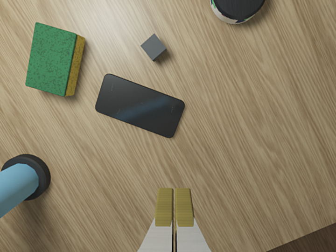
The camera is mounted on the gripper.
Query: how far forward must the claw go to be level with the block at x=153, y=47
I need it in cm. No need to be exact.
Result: 27 cm
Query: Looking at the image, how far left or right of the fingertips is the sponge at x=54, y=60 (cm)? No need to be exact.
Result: 20 cm left
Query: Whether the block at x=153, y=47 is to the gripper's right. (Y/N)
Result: N
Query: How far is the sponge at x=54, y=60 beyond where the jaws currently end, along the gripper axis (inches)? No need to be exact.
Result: 10 in
